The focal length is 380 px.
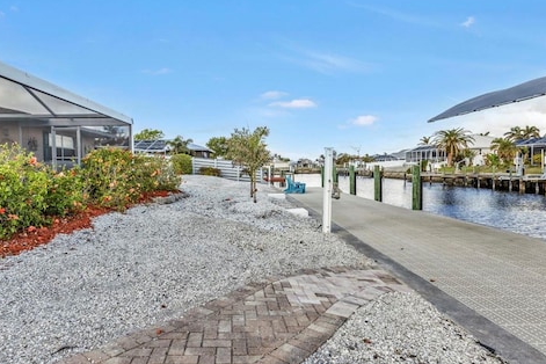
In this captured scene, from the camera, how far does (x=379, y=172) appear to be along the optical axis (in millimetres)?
18915

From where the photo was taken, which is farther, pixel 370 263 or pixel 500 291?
pixel 370 263

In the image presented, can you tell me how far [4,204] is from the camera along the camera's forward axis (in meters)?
5.05

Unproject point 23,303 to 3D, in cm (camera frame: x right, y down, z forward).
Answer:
(-219, 107, 320)

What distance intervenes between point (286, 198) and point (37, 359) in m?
14.1

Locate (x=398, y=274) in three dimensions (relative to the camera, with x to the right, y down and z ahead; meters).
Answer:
(1.59, 1.18, 4.80)

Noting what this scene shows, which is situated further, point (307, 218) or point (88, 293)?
point (307, 218)

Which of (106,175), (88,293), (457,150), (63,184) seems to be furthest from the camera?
(457,150)

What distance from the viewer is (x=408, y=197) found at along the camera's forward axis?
85.2 feet

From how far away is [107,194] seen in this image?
805cm

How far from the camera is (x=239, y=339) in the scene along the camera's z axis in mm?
2724

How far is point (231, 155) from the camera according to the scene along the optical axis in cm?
1282

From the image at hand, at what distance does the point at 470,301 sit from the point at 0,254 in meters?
5.36

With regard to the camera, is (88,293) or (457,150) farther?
(457,150)

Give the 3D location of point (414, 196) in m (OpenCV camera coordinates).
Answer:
(5.04, 0.54, 13.56)

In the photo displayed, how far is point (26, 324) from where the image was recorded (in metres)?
2.82

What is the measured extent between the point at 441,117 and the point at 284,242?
5648mm

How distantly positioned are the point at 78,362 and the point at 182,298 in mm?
1274

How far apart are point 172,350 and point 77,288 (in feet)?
5.58

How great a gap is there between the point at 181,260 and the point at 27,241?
2.18 m

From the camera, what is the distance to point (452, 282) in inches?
178

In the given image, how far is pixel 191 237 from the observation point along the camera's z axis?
6.23 m

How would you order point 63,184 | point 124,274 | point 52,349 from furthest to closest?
1. point 63,184
2. point 124,274
3. point 52,349
